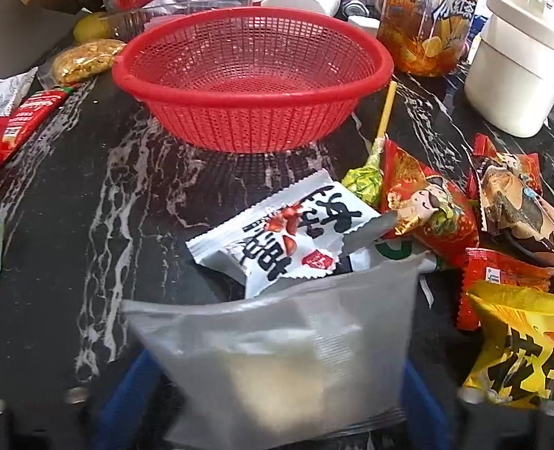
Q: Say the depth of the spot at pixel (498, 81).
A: About 22cm from the camera.
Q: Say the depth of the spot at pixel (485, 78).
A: About 23cm from the camera.
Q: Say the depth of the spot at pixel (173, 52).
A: About 22cm from the camera.
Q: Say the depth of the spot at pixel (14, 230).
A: About 15cm from the camera.
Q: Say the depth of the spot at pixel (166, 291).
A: About 13cm from the camera.
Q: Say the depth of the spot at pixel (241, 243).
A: About 12cm from the camera.
